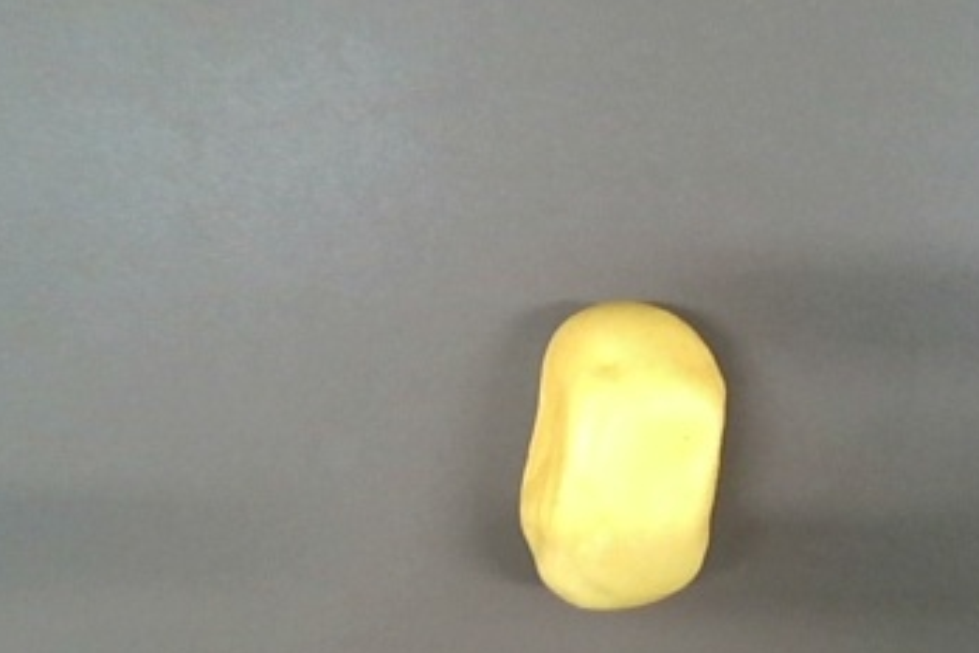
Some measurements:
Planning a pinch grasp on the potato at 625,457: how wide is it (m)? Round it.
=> 0.06 m.
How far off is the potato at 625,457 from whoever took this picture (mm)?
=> 303 mm.
